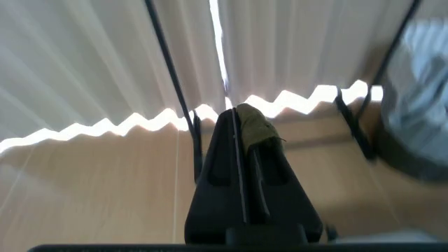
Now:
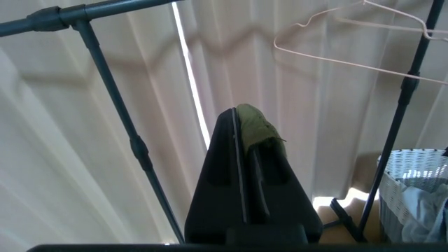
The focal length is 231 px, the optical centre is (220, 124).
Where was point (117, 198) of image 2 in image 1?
[118, 42]
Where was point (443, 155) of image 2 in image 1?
out of view
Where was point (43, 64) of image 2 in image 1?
out of view
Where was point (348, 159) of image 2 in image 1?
[364, 41]
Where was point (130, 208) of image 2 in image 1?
[132, 59]
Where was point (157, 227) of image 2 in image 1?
[160, 91]
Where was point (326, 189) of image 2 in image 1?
[332, 78]
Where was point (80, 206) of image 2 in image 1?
[84, 49]
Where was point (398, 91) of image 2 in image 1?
out of view
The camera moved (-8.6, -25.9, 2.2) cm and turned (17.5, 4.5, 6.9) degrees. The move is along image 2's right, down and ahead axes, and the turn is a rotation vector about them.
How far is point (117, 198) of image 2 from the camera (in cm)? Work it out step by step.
In image 1: (118, 42)
Lens distortion: small
Corrected for the turn = (118, 42) rotated by (-17.5, -4.5, -6.9) degrees = (96, 127)
Parallax in y = 127 − 198 = -71 px
Pixels from centre = 127 − 124 = 3 px
Depth = (focal length × move down − pixels from centre × move ahead) ÷ parallax = (231 × (-25.9) − 3 × 2.2) ÷ (-71) = (-5982.9 − 6.6) ÷ (-71) = -5989.5 ÷ (-71) = 84.4 cm
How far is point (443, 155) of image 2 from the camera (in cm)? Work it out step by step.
In image 1: out of view, so can't triangulate
Depth ≈ 82.1 cm
